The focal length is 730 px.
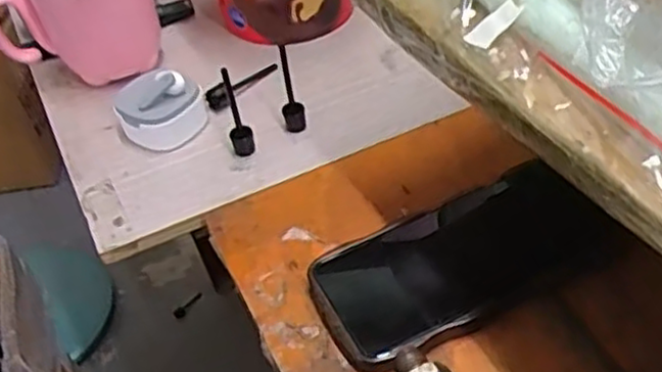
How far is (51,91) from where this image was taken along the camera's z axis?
1.885ft

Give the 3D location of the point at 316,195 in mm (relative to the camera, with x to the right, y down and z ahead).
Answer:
(-9, 7, 457)

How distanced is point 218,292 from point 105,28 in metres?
0.811

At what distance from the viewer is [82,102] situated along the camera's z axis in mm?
558

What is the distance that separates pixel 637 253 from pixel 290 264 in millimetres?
191

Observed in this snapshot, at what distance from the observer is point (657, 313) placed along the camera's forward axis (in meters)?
0.359

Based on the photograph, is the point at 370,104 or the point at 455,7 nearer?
the point at 455,7

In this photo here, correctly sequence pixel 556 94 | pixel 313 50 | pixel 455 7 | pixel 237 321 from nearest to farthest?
pixel 556 94, pixel 455 7, pixel 313 50, pixel 237 321

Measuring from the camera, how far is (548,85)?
0.281 m

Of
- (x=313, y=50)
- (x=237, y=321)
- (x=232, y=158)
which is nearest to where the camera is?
(x=232, y=158)

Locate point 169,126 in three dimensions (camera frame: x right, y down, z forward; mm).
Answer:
(-106, -38, 500)

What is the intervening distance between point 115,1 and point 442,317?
0.322 meters

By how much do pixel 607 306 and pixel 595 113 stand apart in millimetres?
144

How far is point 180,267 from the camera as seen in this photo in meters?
1.400

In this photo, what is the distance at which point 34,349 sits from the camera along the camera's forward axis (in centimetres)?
73.4

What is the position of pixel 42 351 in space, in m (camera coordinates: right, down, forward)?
(-0.283, 0.164, 0.730)

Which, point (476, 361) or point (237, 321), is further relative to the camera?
point (237, 321)

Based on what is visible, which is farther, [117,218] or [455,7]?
[117,218]

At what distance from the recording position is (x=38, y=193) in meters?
1.631

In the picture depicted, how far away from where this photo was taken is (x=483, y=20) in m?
0.312

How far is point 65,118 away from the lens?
55.2 cm

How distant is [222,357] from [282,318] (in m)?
0.893

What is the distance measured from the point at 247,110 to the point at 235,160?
0.063 metres
